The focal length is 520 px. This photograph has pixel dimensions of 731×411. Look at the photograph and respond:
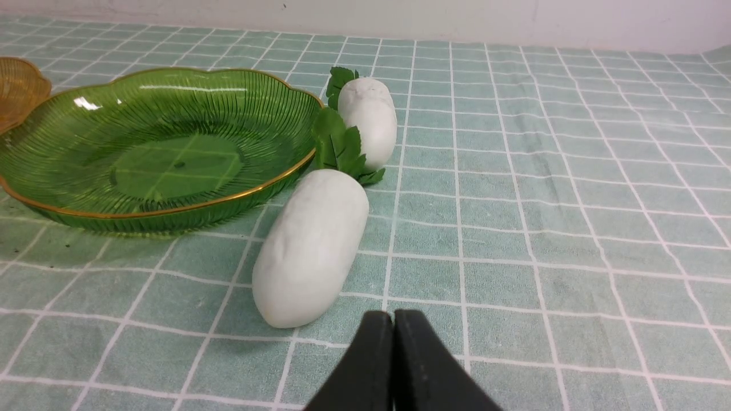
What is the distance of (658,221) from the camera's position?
1.283 feet

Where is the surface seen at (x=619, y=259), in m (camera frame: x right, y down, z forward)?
(0.165, 0.030, 0.354)

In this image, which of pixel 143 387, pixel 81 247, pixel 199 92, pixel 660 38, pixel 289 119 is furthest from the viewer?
pixel 660 38

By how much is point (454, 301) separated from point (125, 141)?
0.325 meters

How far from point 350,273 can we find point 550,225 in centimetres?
15.6

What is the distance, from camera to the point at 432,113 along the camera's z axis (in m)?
0.535

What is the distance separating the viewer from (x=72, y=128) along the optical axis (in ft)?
1.450

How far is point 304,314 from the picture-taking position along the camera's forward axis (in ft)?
0.911

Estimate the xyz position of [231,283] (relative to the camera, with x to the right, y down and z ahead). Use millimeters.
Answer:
(-91, 44, 327)

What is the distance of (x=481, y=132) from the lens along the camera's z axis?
1.653ft

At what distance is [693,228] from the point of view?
1.264 feet

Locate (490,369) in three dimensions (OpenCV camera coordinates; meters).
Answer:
(0.062, 0.083, 0.279)

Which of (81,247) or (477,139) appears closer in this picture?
(81,247)

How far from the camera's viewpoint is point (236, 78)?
490 mm

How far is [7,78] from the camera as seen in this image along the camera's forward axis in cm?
51.0

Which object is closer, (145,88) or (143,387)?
(143,387)

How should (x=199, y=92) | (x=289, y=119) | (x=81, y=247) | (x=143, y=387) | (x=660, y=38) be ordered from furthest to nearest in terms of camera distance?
(x=660, y=38), (x=199, y=92), (x=289, y=119), (x=81, y=247), (x=143, y=387)

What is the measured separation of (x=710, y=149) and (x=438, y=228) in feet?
0.972

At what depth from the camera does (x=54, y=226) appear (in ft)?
1.195

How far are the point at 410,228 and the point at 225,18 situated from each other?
515 millimetres

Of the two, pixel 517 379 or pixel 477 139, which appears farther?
pixel 477 139

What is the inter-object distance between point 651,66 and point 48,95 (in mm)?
673

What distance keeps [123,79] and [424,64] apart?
1.129 feet
